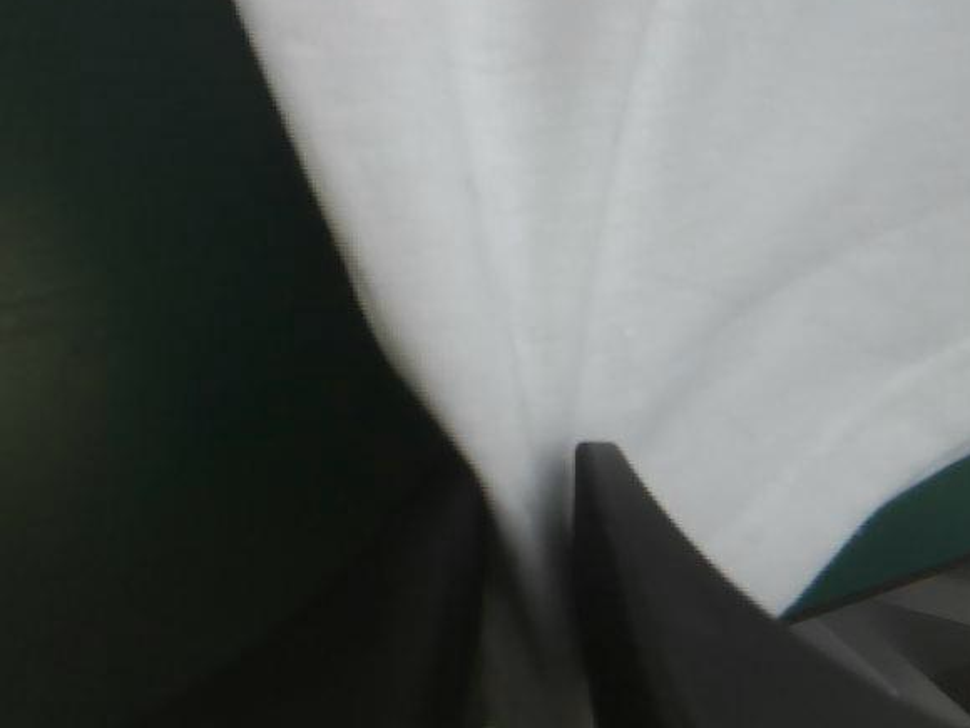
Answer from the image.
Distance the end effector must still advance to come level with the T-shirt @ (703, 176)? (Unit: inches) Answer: About 2in, forward only.
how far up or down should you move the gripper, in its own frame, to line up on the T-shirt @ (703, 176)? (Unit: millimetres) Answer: Go 36mm up.
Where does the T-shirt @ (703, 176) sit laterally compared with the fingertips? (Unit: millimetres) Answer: Estimate: 32mm to the right.
